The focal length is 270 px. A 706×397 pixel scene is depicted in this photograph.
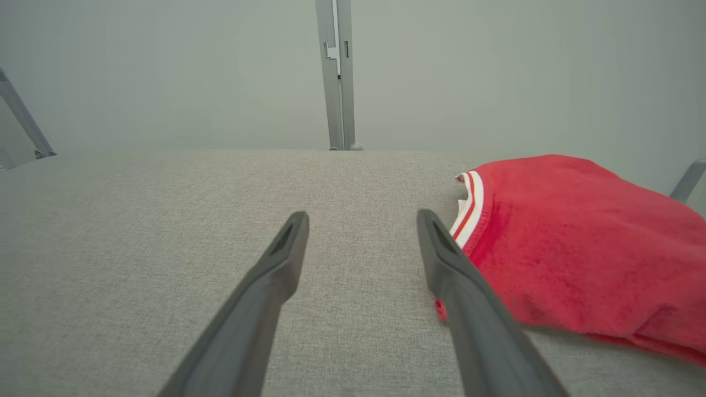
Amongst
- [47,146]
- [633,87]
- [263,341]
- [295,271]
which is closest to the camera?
[263,341]

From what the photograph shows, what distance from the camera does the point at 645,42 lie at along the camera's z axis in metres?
0.56

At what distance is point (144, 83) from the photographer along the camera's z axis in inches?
29.19

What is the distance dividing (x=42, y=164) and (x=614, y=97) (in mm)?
1237

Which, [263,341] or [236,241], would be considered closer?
[263,341]

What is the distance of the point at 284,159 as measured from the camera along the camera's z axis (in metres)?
0.43

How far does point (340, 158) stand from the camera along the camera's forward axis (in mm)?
433

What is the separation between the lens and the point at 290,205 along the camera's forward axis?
313 mm

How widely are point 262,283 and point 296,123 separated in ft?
2.41

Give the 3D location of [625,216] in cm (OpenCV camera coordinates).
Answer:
(20.7, 1.4, 19.6)

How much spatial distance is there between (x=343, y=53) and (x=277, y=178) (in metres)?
0.45

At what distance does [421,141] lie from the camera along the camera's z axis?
2.503 ft

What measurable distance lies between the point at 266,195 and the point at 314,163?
0.351 ft

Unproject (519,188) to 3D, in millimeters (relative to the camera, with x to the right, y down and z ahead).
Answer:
(153, -9, 243)

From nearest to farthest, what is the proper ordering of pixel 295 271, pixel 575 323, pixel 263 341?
pixel 263 341 → pixel 295 271 → pixel 575 323

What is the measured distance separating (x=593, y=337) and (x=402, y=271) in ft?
0.46

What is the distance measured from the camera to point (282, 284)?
83 millimetres

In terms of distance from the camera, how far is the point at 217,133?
0.80 metres

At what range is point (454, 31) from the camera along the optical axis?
610 millimetres

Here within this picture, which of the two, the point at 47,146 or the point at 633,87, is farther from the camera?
the point at 47,146

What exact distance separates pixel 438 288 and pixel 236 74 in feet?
2.56

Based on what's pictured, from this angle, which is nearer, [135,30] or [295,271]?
[295,271]

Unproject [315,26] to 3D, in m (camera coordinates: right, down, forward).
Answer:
(-0.081, -0.400, 0.629)
